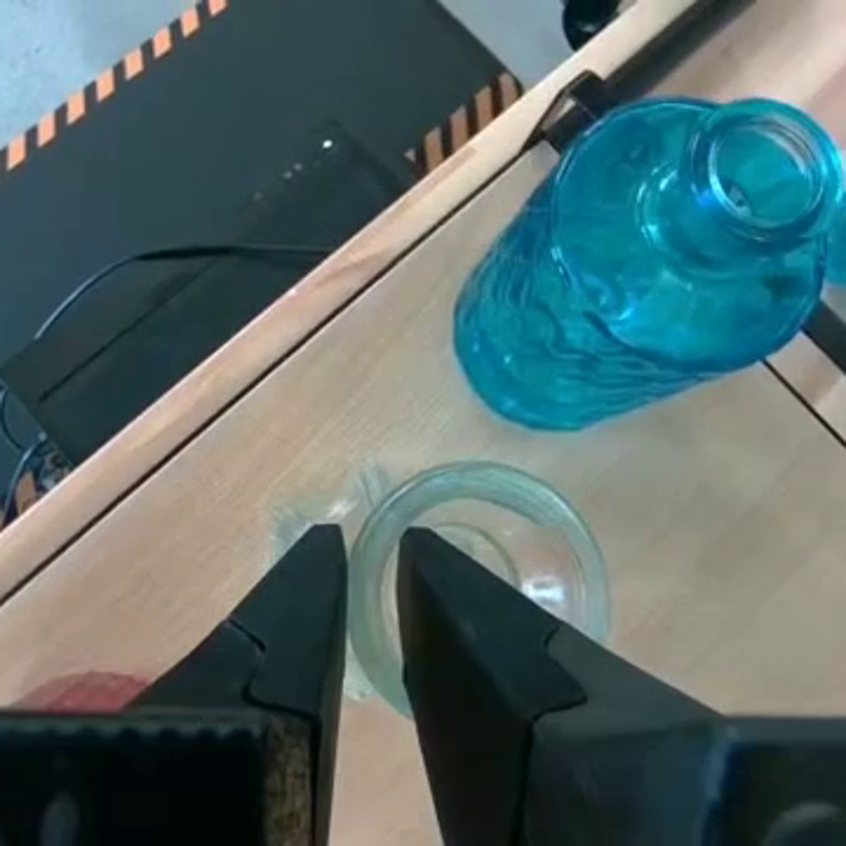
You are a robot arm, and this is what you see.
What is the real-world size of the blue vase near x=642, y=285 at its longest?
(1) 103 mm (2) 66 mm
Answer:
1
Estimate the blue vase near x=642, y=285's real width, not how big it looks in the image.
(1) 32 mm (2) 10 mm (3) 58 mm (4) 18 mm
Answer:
3
